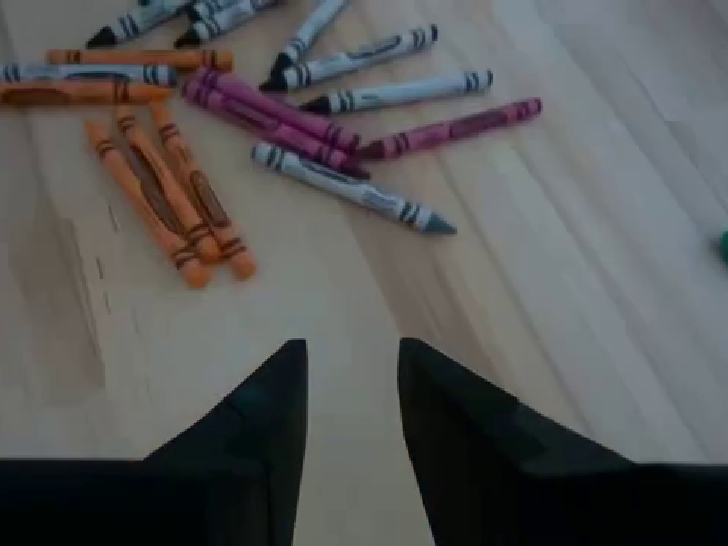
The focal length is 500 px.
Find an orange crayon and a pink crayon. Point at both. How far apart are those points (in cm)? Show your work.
Orange crayon: at (149, 202), depth ≈ 19.9 cm
Pink crayon: at (202, 96), depth ≈ 21.7 cm
Difference in the image plane ≈ 5.2 cm
Depth difference = 21.7 − 19.9 = 1.8 cm
Straight-line distance = √(difference in the image plane² + depth difference²) = √(5.2² + 1.8²) = 5.5 cm
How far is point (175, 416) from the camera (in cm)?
17.7
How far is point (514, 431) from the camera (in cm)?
6.6
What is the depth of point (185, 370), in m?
0.18
